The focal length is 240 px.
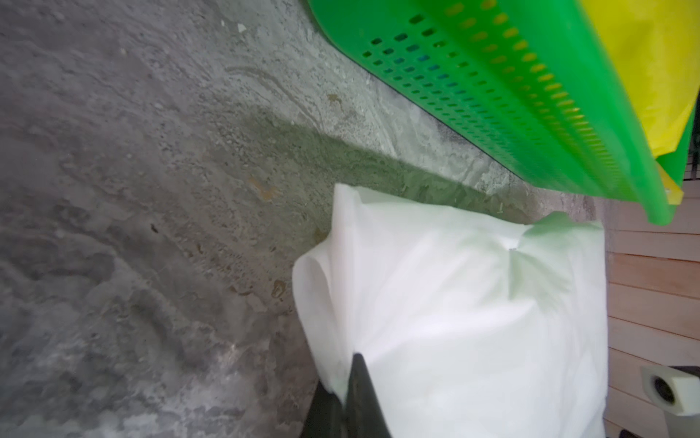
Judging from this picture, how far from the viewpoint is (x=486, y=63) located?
0.096 metres

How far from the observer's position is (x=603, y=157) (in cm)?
14.4

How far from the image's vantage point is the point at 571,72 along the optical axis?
88mm

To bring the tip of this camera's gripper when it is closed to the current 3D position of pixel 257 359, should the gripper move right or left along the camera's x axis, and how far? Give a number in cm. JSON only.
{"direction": "left", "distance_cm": 4.3}

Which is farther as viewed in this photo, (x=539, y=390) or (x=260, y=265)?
(x=539, y=390)

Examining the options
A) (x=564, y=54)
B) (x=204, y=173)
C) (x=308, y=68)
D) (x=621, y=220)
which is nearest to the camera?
(x=564, y=54)

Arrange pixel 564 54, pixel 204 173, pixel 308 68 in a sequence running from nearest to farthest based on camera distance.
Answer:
pixel 564 54
pixel 204 173
pixel 308 68

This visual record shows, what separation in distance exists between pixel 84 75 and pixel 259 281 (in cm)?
9.5

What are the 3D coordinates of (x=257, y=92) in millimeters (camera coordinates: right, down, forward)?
(-40, -56, 113)

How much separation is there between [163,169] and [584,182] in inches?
10.74

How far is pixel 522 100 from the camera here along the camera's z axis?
11.2cm

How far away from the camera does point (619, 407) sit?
511 mm

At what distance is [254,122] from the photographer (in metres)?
0.113

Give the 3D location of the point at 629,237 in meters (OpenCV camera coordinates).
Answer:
(0.627, 0.031, 0.537)

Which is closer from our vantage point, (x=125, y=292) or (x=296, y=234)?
(x=125, y=292)

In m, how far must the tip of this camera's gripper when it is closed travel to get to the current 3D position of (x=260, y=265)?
0.056

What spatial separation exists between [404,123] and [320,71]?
63mm

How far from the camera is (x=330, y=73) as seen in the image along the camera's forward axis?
0.429 ft

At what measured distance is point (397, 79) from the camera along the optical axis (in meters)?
0.132

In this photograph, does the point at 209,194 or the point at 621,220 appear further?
the point at 621,220

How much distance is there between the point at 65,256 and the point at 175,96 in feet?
0.216

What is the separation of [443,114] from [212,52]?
0.129m

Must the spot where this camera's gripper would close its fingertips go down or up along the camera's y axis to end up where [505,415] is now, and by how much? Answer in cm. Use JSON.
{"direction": "down", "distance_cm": 4.4}

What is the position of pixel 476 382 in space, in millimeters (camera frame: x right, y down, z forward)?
(65, 75, 122)

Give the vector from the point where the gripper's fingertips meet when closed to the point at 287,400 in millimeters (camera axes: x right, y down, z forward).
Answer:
(-31, 38, 35)

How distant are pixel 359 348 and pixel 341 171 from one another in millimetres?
85

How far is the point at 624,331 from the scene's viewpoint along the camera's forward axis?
1.728ft
